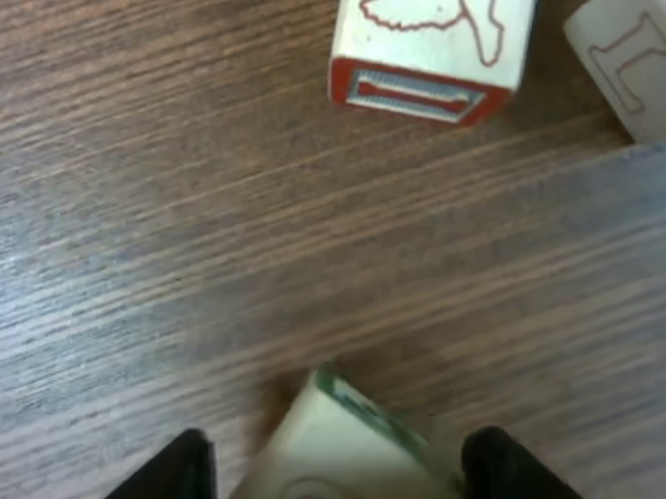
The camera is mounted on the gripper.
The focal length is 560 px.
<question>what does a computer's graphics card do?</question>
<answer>it handles the work of drawing images and video for the screen.</answer>
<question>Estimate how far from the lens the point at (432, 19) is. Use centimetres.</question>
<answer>8.4 centimetres</answer>
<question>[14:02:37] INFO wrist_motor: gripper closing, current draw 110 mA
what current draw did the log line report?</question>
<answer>it reported a current draw of 110 mA.</answer>
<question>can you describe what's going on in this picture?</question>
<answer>a few pale blocks with coloured sides and outlined drawings sit on a brown surface with streaky grain. two are near the top edge, and another with a green side is at the bottom between the dark gripper tips. the bottom one looks blurry.</answer>
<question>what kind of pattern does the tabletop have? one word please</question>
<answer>woodgrain</answer>
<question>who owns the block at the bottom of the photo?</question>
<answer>i can't tell who owns it from a photo.</answer>
